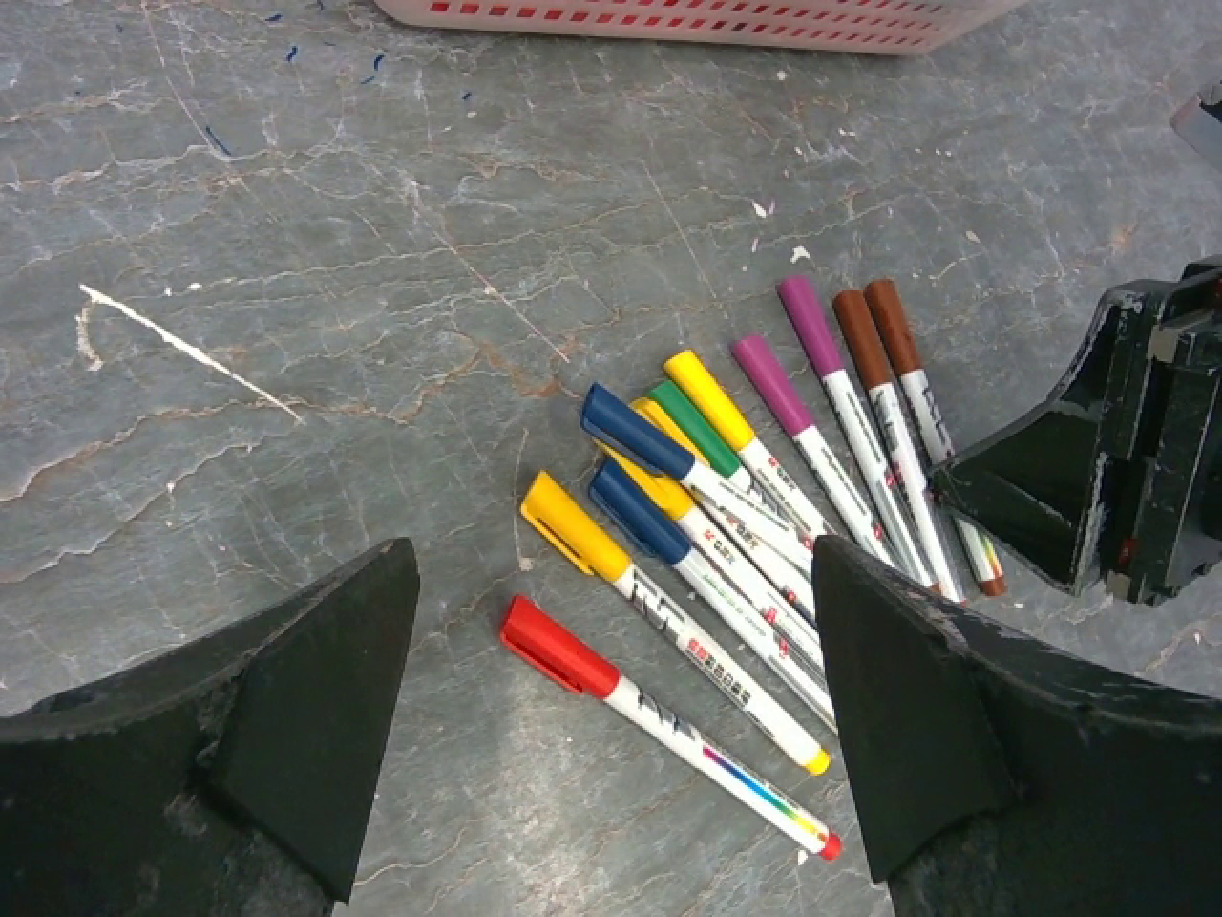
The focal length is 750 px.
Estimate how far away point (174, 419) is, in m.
0.207
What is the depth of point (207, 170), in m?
0.225
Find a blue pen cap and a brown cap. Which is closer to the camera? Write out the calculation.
Blue pen cap: at (617, 495), depth ≈ 24.4 cm
Brown cap: at (881, 295), depth ≈ 31.4 cm
Depths: 24.4 < 31.4
Answer: blue pen cap
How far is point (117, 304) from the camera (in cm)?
20.7
